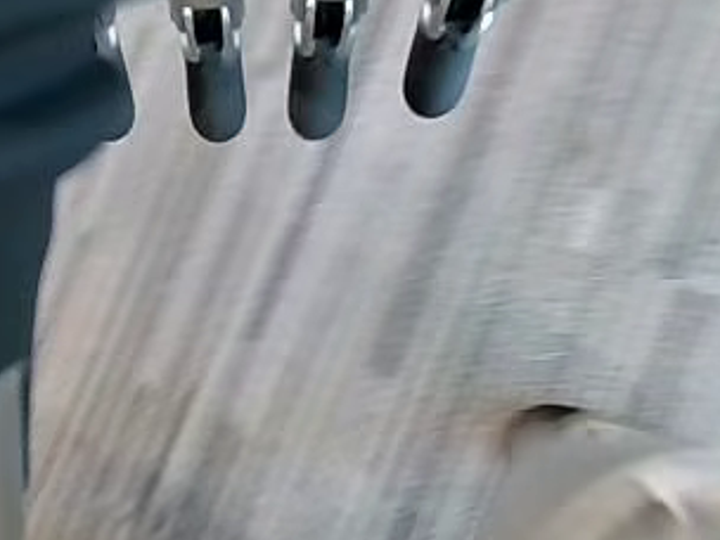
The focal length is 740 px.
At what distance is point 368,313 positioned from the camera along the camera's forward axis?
2.064 feet

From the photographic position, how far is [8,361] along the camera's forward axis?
0.060m

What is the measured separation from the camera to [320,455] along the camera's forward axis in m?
0.616

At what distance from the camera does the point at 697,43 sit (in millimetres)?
631

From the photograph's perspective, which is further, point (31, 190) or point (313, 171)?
point (313, 171)

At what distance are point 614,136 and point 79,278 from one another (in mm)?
460

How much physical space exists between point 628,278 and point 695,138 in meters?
0.112

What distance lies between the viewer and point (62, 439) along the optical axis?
2.131 feet

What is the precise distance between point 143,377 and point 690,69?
0.489m

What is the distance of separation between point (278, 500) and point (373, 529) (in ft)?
0.251

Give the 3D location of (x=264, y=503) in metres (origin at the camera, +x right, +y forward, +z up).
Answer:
(-0.078, 0.615, -0.193)

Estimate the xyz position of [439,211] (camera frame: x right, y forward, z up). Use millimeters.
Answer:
(60, 635, 46)

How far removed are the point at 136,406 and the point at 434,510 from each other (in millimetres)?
261

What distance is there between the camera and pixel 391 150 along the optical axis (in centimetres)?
64.9

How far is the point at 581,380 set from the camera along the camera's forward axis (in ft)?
1.973

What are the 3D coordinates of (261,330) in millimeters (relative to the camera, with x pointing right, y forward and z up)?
(-82, 640, -53)

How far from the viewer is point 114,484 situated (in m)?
0.635

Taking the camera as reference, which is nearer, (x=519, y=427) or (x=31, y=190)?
(x=31, y=190)

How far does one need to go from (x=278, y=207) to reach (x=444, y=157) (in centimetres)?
14.0

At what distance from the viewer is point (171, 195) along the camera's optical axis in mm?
674
